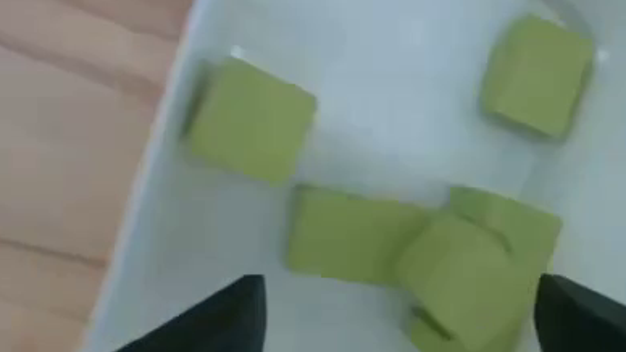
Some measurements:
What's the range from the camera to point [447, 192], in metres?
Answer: About 0.197 metres
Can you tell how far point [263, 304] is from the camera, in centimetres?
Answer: About 10.2 centimetres
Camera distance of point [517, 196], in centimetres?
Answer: About 19.8 centimetres
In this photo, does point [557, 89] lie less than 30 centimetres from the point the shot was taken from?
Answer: Yes
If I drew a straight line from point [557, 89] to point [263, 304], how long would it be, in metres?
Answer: About 0.137 metres
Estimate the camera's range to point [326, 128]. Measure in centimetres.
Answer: About 19.0 centimetres
